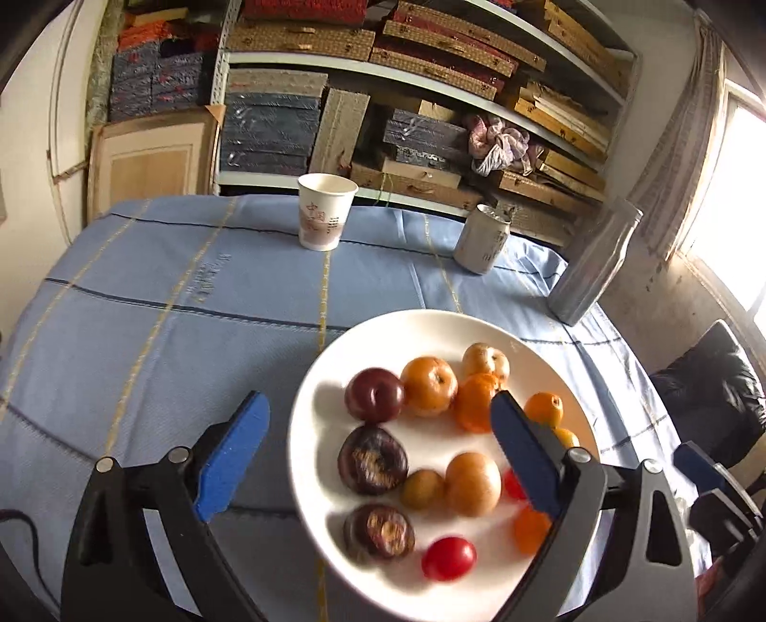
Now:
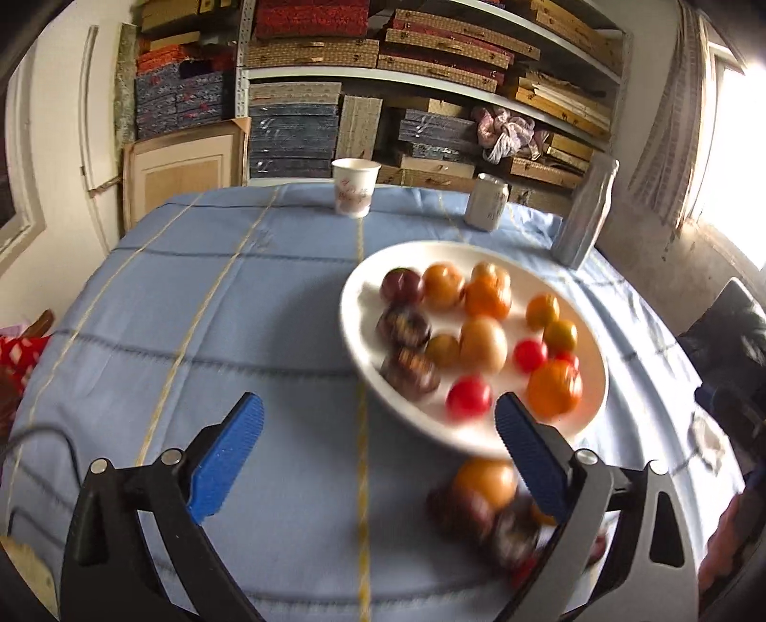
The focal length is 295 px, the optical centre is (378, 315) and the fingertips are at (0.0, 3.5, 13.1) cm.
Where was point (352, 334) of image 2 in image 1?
[303, 481]
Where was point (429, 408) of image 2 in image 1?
[400, 570]
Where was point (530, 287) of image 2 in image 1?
[530, 372]
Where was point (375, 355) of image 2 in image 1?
[335, 503]
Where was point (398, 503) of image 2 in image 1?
out of view
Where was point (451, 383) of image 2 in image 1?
[429, 540]
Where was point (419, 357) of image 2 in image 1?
[391, 523]
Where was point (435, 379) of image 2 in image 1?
[409, 540]
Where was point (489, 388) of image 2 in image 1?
[475, 545]
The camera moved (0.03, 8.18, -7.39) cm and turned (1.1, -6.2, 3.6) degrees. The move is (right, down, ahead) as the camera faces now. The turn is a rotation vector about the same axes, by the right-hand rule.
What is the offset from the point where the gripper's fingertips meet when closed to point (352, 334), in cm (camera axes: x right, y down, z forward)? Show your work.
In image 1: (303, 481)
Lens distortion: too large to triangulate
Depth by eye ≈ 20.4 cm
Right of the camera = (x - centre x) × depth / focal length = (352 - 378) × 20.4 / 295 = -1.8 cm
Down from the camera = (y - centre y) × depth / focal length = (334 - 315) × 20.4 / 295 = 1.3 cm
From the fingertips = (right, down, depth) - fingertips = (-1.8, 1.3, 20.4) - (0.0, 3.5, 13.1) = (-1.8, -2.2, 7.3) cm
Between the fingers? no
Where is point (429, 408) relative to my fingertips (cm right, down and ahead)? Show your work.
In image 1: (400, 570)
Lens distortion: too large to triangulate
Depth by eye ≈ 19.1 cm
Right of the camera ≈ 3.5 cm
Down from the camera ≈ 6.3 cm
From the fingertips = (right, down, depth) - fingertips = (3.5, 6.3, 19.1) - (0.0, 3.5, 13.1) = (3.5, 2.8, 6.0) cm
Between the fingers? no
